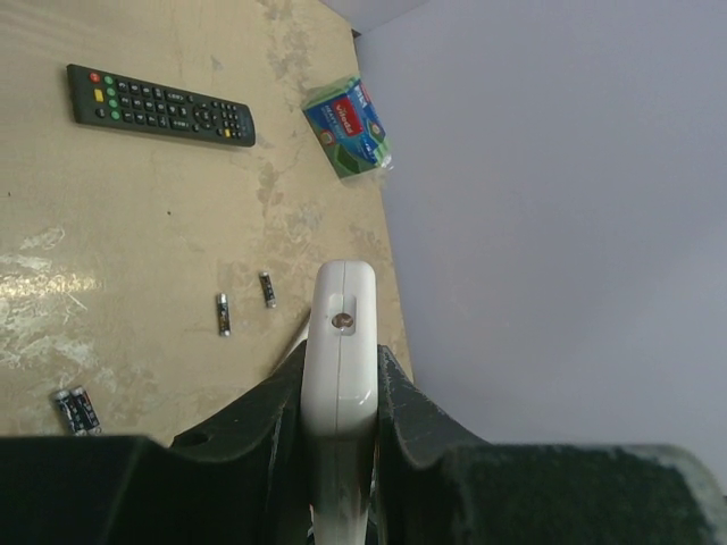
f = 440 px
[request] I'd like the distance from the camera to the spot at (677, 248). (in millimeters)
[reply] Roughly 617 millimetres.
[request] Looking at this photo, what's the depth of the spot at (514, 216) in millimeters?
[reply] Roughly 724 millimetres.
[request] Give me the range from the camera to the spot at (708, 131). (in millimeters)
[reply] Roughly 589 millimetres.
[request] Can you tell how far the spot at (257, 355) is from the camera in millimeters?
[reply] Roughly 489 millimetres.
